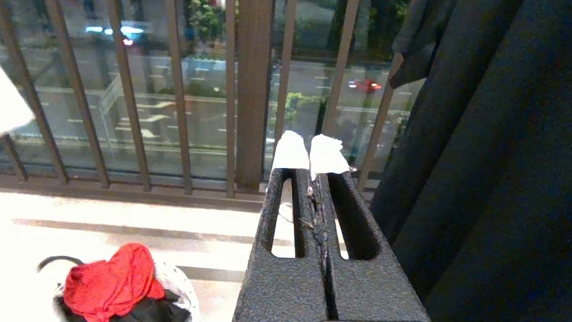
Q: Camera-to-point at x=241, y=192 range? Roughly is fine. Tell me briefly.
A: The camera is 46 in from the point at x=241, y=192.
Q: For this image, is the camera closer to the red cloth at x=111, y=282 or not, when compared with the point at x=163, y=171? Return a boolean.
A: true
Q: Checking: how far is the point at x=64, y=82 from my camera right now? Roughly is fine. Tell me briefly.
A: The camera is 38 in from the point at x=64, y=82.
